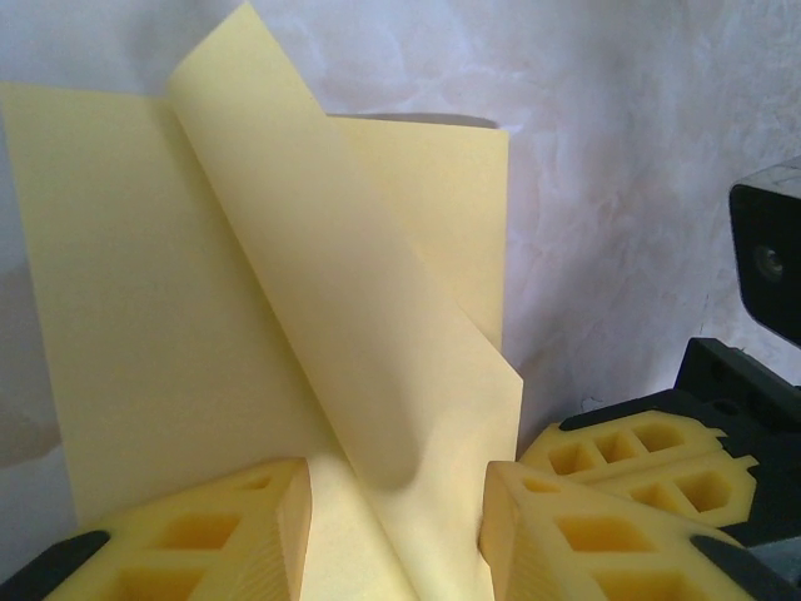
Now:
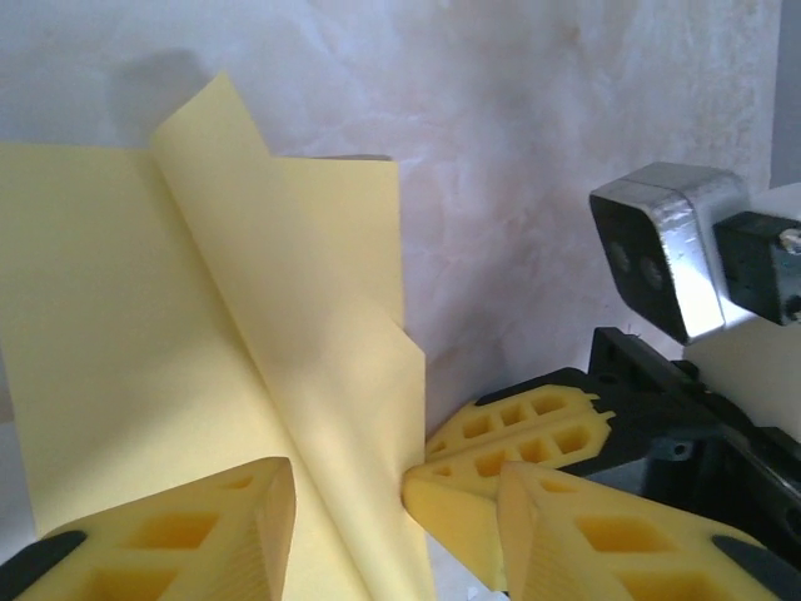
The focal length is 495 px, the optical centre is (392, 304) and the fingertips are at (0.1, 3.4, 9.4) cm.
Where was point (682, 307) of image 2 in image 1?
out of view
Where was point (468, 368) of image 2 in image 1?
[551, 375]
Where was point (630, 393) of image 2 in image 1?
[762, 431]
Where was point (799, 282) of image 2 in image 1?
out of view
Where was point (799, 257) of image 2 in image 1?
out of view
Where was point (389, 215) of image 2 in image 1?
[496, 197]
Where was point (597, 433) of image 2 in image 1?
[739, 487]
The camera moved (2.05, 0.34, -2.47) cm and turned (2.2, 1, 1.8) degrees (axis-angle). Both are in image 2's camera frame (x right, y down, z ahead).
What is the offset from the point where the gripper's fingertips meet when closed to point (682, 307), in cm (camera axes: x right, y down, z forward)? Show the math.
In image 1: out of view, so can't triangulate
Estimated depth ~ 11.9 cm
Right of the camera = (x - centre x) * depth / focal length = (682 - 392) * 11.9 / 495 = 7.0 cm
Down from the camera = (y - centre y) * depth / focal length = (307 - 304) * 11.9 / 495 = 0.1 cm
Offset = (right, down, depth) - fingertips = (7.0, 0.1, 11.9) - (0.1, 3.4, 9.4) = (6.9, -3.3, 2.5) cm
Is that point where the fingertips would close? no
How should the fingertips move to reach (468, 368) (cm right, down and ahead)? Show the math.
In image 1: (551, 375)
Lens distortion: small
Without the rotation = (551, 375) rotated by (-2.2, -1, -1.8) degrees = (545, 389)
Disparity in x = 545 - 468 = 77 px
Pixels from centre = 545 - 392 = 153 px
Depth = (focal length * move right - pixels from centre * move ahead) / disparity = (495 * 2.05 - 153 * (-2.47)) / 77 = (1014.75 - (-377.91)) / 77 = 1392.66 / 77 = 18.1 cm
Right of the camera = (x - centre x) * depth / focal length = (468 - 392) * 18.1 / 495 = 2.8 cm
Down from the camera = (y - centre y) * depth / focal length = (368 - 304) * 18.1 / 495 = 2.3 cm
Offset = (right, down, depth) - fingertips = (2.8, 2.3, 18.1) - (0.1, 3.4, 9.4) = (2.7, -1.1, 8.7) cm
Is that point where the fingertips would close? no
